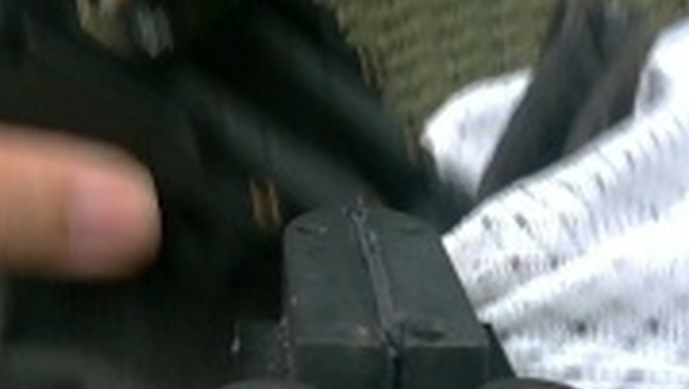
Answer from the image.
point-to-point distance point (x=348, y=98)–point (x=456, y=67) (inches):
8
proximity winner point (x=348, y=98) vs point (x=456, y=67):
point (x=348, y=98)
point (x=86, y=244) z distance from camera (inches):
6
farther-by point (x=425, y=55) vs point (x=313, y=17) (inches):
6
point (x=125, y=167) depth estimate (inches):
6
estimated 3D distance, point (x=313, y=17) to point (x=425, y=55) (inches):
7
